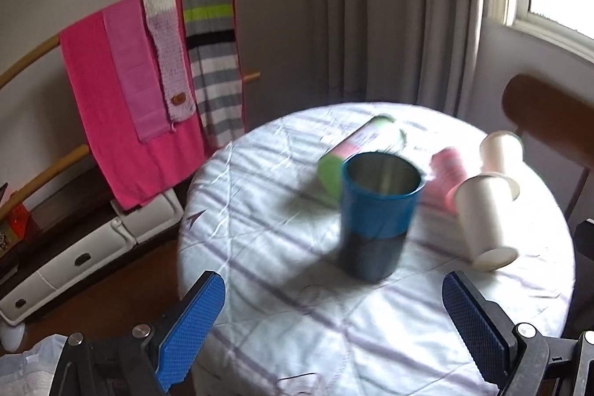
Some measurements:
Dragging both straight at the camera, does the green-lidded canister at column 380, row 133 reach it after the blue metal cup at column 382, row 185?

Yes

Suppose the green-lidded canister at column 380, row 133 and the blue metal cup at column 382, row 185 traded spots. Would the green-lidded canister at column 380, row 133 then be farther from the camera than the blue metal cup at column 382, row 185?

No

